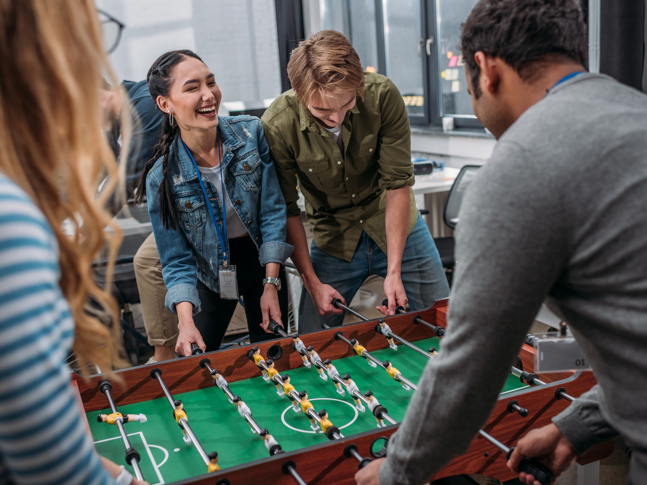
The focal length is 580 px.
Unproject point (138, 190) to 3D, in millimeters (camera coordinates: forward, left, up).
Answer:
(2386, 767, 214)

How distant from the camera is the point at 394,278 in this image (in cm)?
226

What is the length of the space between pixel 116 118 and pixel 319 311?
6.42ft

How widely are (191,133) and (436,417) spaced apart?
5.29 feet

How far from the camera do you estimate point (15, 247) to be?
551 mm

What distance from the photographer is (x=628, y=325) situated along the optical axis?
31.9 inches

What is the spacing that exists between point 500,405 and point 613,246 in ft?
2.14

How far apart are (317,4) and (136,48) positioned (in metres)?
2.01

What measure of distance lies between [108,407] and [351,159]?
53.0 inches

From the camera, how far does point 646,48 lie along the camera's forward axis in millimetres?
3210

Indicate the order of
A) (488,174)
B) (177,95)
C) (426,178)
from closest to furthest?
(488,174) → (177,95) → (426,178)

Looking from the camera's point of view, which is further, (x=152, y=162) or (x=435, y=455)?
(x=152, y=162)

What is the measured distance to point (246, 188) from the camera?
2.26m

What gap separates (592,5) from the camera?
332 cm

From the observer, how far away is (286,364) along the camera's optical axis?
5.89ft

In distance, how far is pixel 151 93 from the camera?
7.22 ft

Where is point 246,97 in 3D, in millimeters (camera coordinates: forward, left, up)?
(6574, 884, 1656)

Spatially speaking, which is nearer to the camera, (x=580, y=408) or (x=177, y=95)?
(x=580, y=408)

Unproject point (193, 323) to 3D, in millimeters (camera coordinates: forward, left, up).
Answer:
(2093, 471, -295)

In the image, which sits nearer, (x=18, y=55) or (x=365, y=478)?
(x=18, y=55)

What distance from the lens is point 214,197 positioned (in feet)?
7.38

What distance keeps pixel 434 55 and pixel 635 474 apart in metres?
5.24

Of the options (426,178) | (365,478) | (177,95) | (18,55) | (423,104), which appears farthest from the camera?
(423,104)
